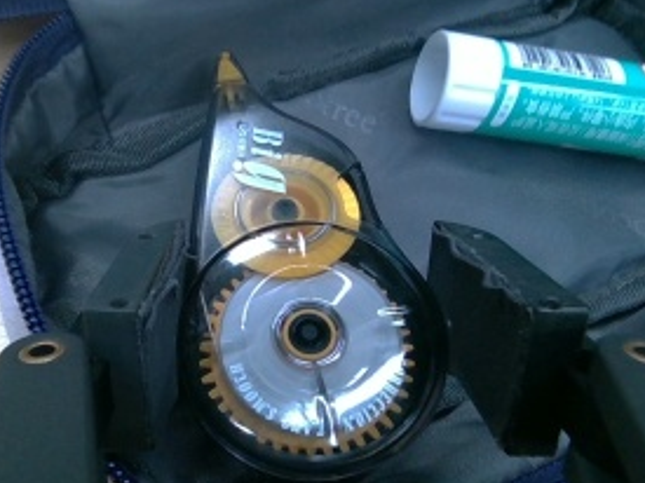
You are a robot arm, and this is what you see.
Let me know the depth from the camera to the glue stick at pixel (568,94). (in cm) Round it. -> The glue stick at pixel (568,94) sits about 14 centimeters away.
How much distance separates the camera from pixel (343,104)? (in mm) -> Approximately 149 millimeters.
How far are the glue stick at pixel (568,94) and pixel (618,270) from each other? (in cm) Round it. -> About 5 centimeters apart.
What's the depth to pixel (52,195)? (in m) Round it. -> Somewhere near 0.11 meters.
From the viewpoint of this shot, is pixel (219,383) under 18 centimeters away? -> Yes.
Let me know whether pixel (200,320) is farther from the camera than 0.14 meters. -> No.
